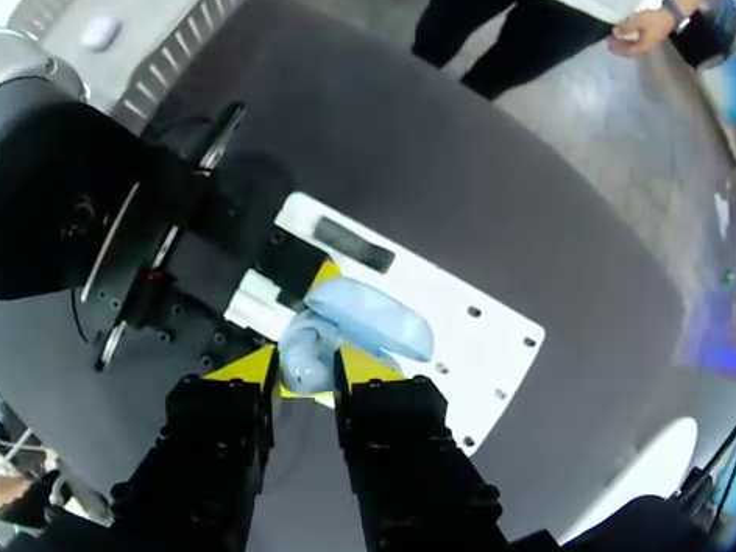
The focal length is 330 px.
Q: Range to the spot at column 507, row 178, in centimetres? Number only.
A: 30
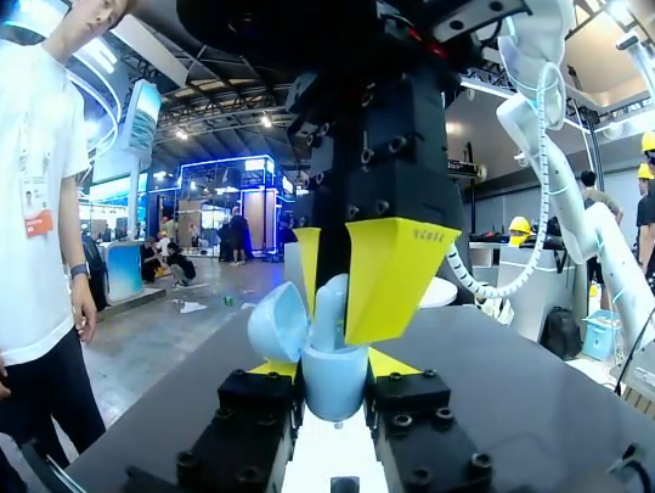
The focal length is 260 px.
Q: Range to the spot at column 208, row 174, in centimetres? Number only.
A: 580
